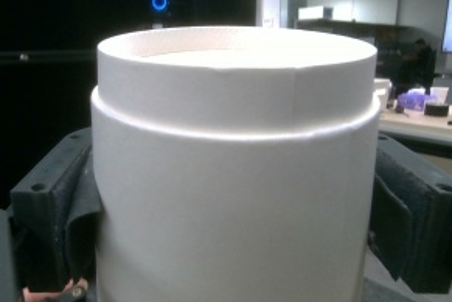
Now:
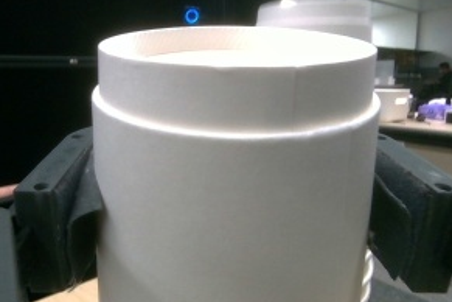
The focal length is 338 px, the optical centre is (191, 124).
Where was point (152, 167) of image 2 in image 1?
moved
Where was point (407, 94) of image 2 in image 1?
[387, 83]
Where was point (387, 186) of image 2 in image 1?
on the gripper
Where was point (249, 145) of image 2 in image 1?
moved
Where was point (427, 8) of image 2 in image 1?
out of view
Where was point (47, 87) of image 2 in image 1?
out of view
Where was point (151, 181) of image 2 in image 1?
moved
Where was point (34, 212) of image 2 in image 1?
on the gripper
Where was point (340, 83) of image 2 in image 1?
on the gripper
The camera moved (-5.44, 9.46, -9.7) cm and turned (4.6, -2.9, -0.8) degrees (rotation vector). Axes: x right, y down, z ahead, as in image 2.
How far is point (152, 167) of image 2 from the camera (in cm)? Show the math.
Match in image 1: it moved, so can't triangulate
Depth by eye ≈ 6.0 cm
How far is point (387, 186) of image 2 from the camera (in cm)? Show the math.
Match in image 1: it moves with the camera, so can't triangulate
Depth by eye ≈ 8.0 cm
